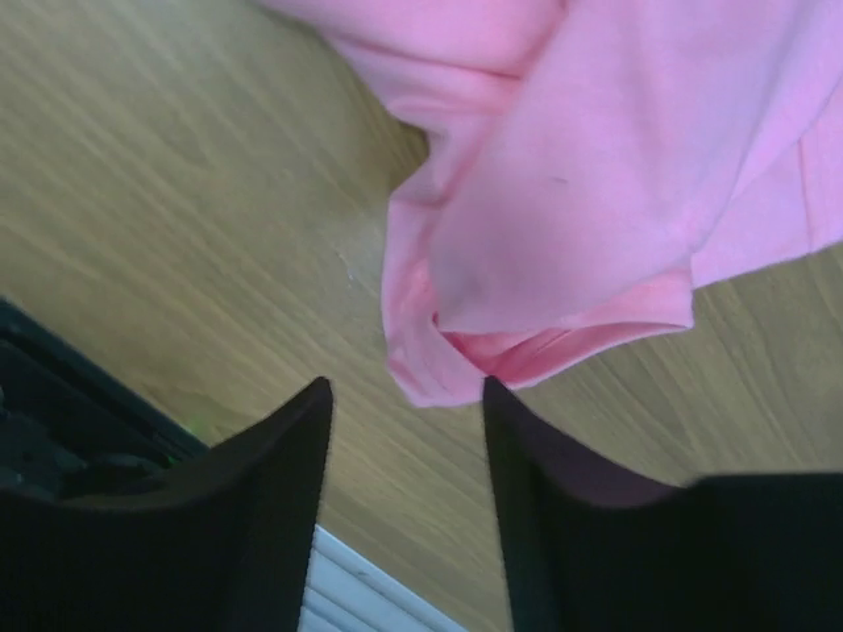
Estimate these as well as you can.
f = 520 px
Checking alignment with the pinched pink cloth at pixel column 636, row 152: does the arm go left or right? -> right
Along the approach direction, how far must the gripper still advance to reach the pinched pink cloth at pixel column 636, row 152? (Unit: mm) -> 38 mm
